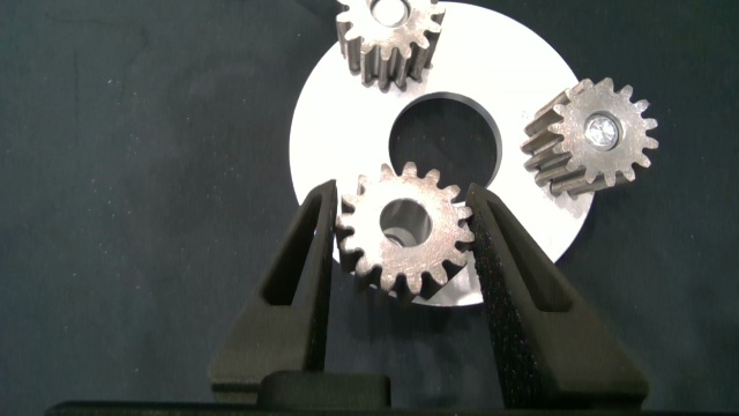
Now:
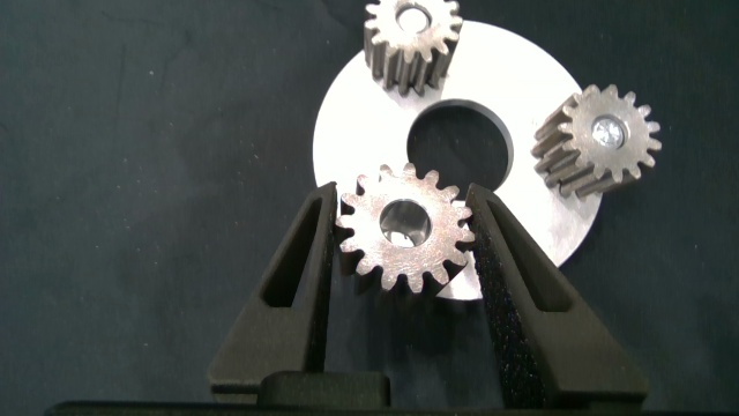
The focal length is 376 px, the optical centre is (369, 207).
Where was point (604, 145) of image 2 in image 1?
[597, 145]
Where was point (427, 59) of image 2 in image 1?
[406, 55]
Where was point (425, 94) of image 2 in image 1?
[407, 87]
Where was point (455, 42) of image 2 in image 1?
[437, 33]
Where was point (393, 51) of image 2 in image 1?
[368, 48]
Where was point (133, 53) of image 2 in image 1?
[87, 59]
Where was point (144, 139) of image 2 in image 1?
[111, 155]
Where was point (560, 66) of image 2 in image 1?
[551, 49]
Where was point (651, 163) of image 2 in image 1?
[647, 164]
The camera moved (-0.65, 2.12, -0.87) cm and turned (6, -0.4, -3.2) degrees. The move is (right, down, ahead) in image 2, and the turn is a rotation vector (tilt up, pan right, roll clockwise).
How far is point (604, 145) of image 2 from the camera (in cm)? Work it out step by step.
Match in image 1: (597, 145)
Lens distortion: small
Without the rotation = (597, 145) rotated by (-6, 0.4, 3.2) degrees = (600, 197)
Shift in y = 197 - 145 = 52 px
Pixels from centre = 197 - 207 = -10 px
Depth = (focal length · move down - pixels from centre · move ahead) / shift = (376 · 2.12 - (-10) · (-0.87)) / 52 = (797.12 - 8.7) / 52 = 788.42 / 52 = 15.2 cm
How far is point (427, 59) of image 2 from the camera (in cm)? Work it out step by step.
Match in image 1: (406, 55)
Lens distortion: small
Without the rotation = (406, 55) rotated by (-6, 0.4, 3.2) degrees = (414, 101)
Shift in y = 101 - 59 = 42 px
Pixels from centre = 101 - 207 = -106 px
Depth = (focal length · move down - pixels from centre · move ahead) / shift = (376 · 2.12 - (-106) · (-0.87)) / 42 = (797.12 - 92.22) / 42 = 704.9 / 42 = 16.8 cm
